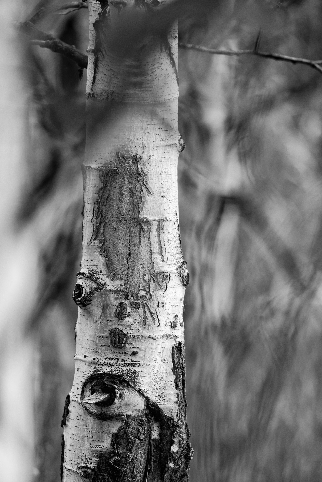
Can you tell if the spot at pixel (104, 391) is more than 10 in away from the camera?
yep

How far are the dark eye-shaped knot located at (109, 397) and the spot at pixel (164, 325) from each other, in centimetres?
about 13.5 cm

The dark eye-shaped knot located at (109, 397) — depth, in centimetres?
about 80.3 cm

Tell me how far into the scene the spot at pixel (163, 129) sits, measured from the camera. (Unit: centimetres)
about 86.6 cm

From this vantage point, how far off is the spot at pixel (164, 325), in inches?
about 33.4 in

